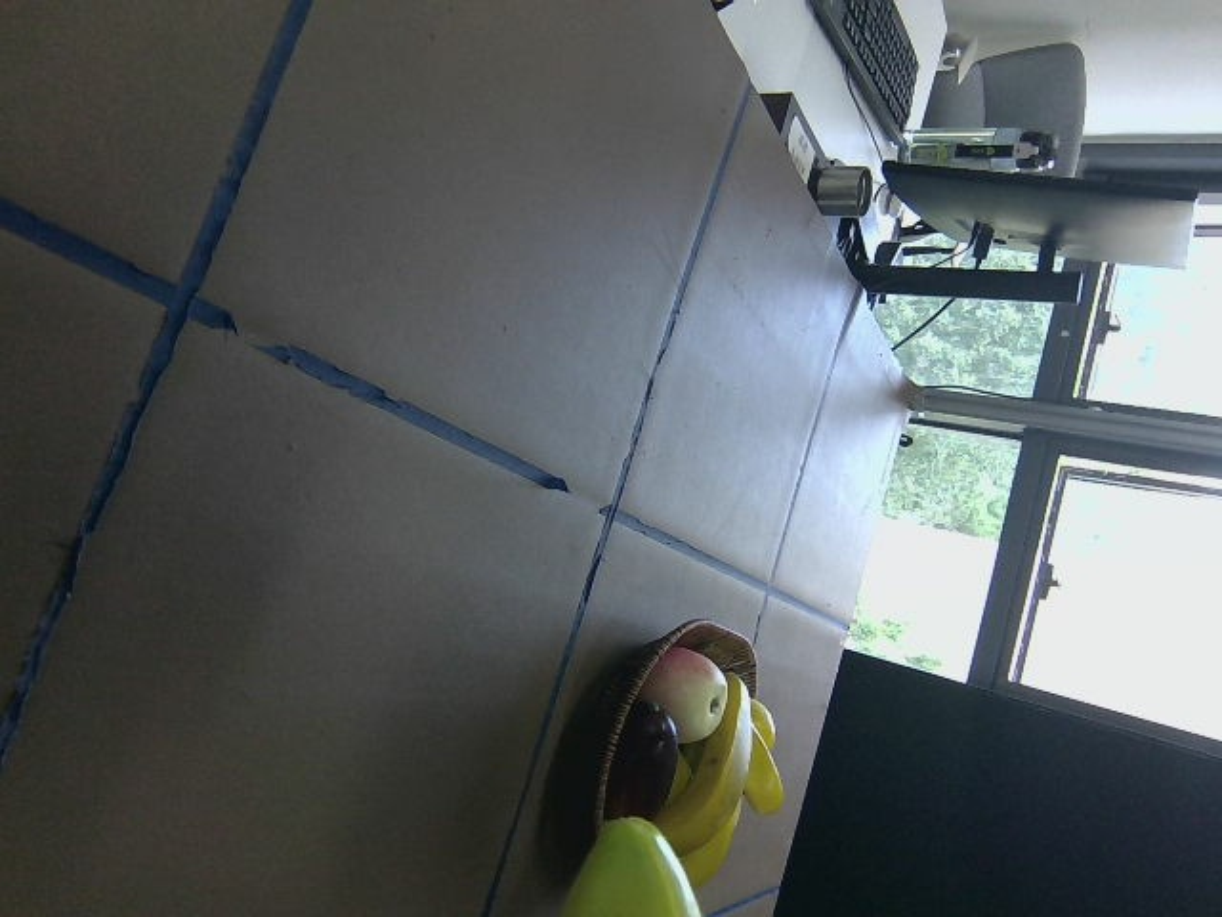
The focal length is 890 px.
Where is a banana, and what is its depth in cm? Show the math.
Position in the image: (766, 791)
Edges: (764, 740), (764, 812)
Size in pixels = 812 - 740 = 72 px
True size ~ 6.4 cm
Depth = focal length * true size / size in pixels = 890 * 6.4 / 72 = 79.1 cm
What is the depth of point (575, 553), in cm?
67.3
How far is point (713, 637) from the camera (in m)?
0.834
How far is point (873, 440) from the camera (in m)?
1.307
